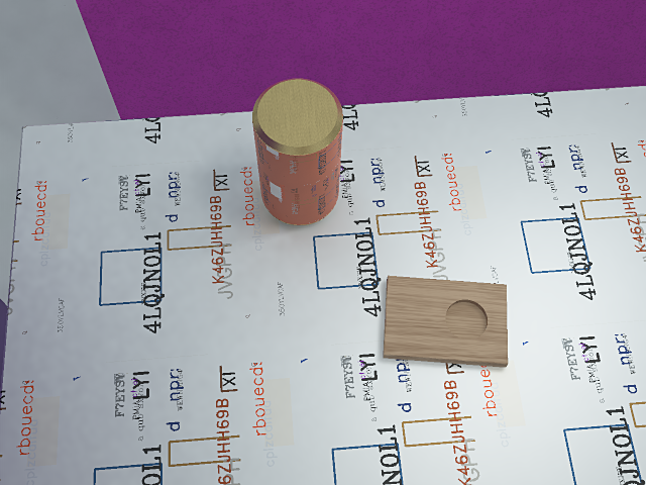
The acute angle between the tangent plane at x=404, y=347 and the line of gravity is 90°.
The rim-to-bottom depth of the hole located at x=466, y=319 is 0.006 m.
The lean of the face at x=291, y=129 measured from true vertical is 90°.
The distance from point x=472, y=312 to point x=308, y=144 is 0.195 m.
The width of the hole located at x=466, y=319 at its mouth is 0.033 m.
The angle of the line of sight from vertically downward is 25°.
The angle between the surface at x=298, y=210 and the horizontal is 90°.
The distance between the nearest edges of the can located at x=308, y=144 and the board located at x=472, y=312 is 0.074 m.
